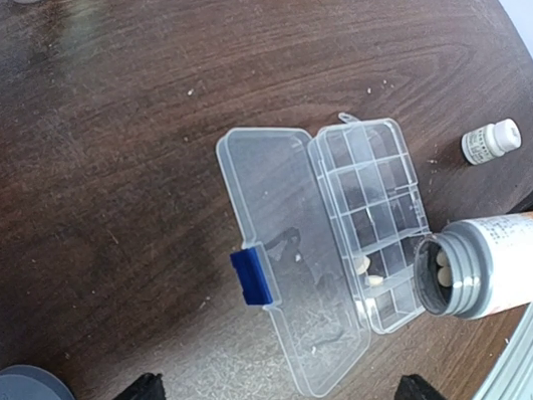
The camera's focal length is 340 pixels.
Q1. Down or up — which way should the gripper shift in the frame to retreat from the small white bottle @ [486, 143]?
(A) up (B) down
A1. (B) down

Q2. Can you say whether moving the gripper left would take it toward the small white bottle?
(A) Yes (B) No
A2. (B) No

